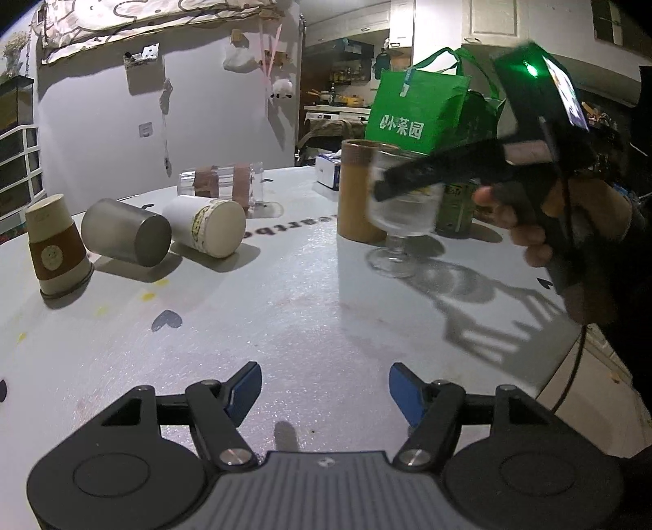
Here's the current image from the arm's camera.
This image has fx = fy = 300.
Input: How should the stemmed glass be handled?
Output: Grip it gently and keep it upright, since glass can break easily.
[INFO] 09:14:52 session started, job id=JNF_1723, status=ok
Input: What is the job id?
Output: The job id is JNF_1723.
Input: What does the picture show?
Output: A hand holds a dark gripper device near a stemmed glass on a white table with several cups, some lying on their sides, in a home with a kitchen behind.
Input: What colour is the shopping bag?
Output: Green
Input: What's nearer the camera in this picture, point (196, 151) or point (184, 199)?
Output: point (184, 199)
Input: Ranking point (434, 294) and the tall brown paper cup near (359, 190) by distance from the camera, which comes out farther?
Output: tall brown paper cup near (359, 190)
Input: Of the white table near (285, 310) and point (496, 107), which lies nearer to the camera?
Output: white table near (285, 310)
